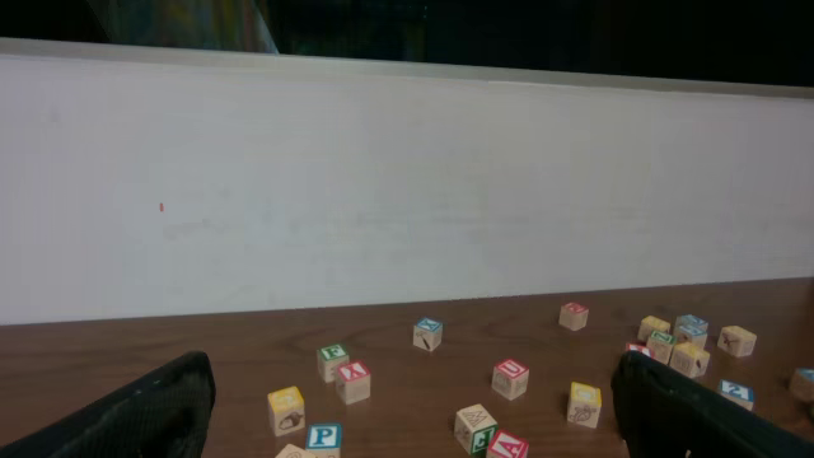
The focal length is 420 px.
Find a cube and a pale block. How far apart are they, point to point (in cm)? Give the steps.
Cube: at (586, 395), depth ≈ 44.1 cm
Pale block: at (354, 375), depth ≈ 45.6 cm
Offset in the image plane ≈ 25.2 cm
Depth offset = 45.6 − 44.1 = 1.5 cm
Straight-line distance = √(offset in the image plane² + depth offset²) = √(25.2² + 1.5²) = 25.2 cm
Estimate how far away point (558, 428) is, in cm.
43.4
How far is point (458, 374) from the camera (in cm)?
51.4
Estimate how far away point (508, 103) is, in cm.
63.3
